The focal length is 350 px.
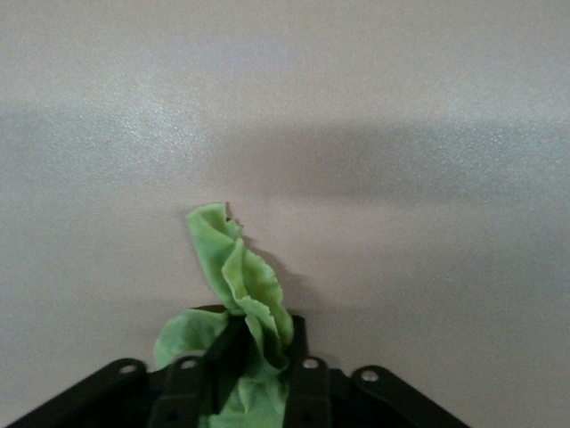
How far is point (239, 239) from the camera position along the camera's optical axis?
14.2cm

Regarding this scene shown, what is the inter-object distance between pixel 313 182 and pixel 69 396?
0.353 ft

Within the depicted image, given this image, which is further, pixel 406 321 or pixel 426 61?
pixel 406 321

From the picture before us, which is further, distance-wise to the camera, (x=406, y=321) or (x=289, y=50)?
(x=406, y=321)

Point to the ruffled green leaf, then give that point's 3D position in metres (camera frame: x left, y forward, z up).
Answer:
(238, 276), at (0.020, 0.137, -0.023)

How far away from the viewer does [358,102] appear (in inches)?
5.34

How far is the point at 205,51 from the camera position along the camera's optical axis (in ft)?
0.432

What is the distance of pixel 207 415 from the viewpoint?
0.091m

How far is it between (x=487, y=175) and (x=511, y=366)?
92 mm

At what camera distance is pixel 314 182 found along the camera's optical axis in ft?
0.466

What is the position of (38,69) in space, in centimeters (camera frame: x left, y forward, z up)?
(9.7, 13.3, 5.8)

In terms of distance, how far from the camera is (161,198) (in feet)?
0.471

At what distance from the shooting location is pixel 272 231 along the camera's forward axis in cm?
14.6

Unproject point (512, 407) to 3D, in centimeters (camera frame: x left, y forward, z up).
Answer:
(-10.8, 16.4, -9.1)

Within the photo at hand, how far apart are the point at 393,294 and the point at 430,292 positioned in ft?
0.054

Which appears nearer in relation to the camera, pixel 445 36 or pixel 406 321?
pixel 445 36

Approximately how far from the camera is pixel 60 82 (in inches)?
5.29

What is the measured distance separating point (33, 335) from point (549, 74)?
246 mm
